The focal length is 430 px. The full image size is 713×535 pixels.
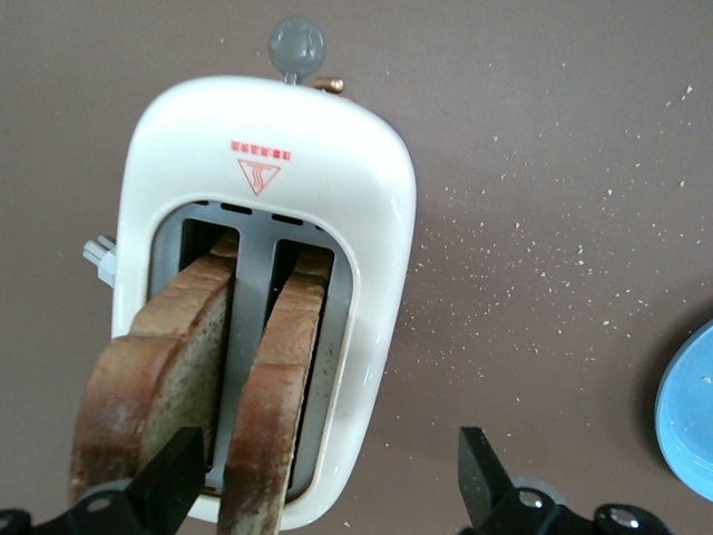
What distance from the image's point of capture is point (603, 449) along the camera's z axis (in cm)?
37.9

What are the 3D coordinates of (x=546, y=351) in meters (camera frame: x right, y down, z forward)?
(0.155, 0.066, 0.357)

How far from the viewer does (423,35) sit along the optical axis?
0.30m

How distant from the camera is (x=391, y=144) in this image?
17.4cm

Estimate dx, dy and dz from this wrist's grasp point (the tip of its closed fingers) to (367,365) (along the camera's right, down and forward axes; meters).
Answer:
(0.013, -0.021, 0.030)

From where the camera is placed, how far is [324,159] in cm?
16.7

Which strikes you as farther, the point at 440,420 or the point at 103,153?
the point at 440,420

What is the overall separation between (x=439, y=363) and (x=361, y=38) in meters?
0.26

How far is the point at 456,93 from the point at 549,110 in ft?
0.22

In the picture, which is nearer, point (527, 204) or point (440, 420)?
point (527, 204)

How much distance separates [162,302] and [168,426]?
0.146 feet

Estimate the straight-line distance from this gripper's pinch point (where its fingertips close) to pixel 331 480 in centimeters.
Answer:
6.3

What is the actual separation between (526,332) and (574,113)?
17.1 cm

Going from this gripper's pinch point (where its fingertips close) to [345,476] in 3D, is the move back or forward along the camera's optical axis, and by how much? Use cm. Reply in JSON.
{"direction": "forward", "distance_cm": 5.2}

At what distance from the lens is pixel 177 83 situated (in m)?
0.32

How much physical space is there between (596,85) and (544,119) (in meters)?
0.04

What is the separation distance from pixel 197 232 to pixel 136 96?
0.628ft

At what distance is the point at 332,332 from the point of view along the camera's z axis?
19.1cm

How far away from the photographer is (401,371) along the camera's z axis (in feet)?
1.22

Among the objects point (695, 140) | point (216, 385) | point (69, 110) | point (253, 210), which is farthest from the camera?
point (69, 110)

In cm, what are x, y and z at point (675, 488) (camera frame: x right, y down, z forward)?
(28.4, 19.5, 38.5)

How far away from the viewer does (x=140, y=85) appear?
0.32 meters

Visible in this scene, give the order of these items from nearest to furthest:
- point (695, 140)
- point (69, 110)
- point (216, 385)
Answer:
1. point (216, 385)
2. point (695, 140)
3. point (69, 110)

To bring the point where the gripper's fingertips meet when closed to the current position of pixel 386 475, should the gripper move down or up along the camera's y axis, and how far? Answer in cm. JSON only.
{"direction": "down", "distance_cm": 12.8}

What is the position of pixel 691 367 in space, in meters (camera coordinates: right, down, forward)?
(0.265, 0.076, 0.343)

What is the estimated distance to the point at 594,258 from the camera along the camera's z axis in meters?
0.33

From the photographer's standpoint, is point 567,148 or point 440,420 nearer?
point 567,148
